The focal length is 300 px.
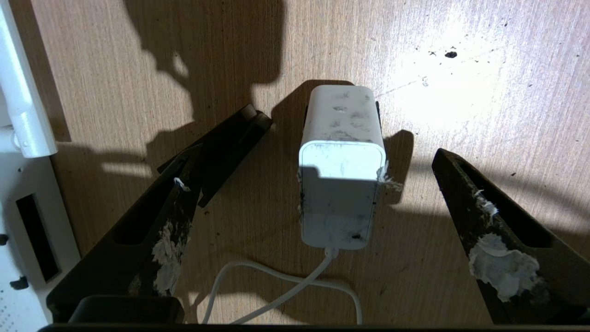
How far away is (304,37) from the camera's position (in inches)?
5.60

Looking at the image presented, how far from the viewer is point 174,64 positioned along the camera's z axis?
0.153 m

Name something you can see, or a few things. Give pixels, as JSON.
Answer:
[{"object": "adapter", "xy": [340, 170]}]

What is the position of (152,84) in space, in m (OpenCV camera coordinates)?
(-0.075, -0.046, 0.158)

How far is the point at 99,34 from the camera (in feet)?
0.498

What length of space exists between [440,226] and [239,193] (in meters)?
0.116

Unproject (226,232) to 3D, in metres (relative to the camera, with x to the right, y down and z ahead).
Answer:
(-0.043, 0.038, 0.187)

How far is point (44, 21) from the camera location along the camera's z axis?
153mm

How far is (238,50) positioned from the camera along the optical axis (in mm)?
146

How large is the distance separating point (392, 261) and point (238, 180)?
104mm

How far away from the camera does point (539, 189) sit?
157 millimetres

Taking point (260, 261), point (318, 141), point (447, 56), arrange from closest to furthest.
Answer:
1. point (318, 141)
2. point (447, 56)
3. point (260, 261)

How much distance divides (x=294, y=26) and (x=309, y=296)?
16.3 centimetres

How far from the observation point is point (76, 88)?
0.539 ft

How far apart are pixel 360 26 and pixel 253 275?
15.9 cm

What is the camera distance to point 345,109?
113 millimetres

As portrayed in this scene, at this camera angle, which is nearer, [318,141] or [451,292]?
[318,141]
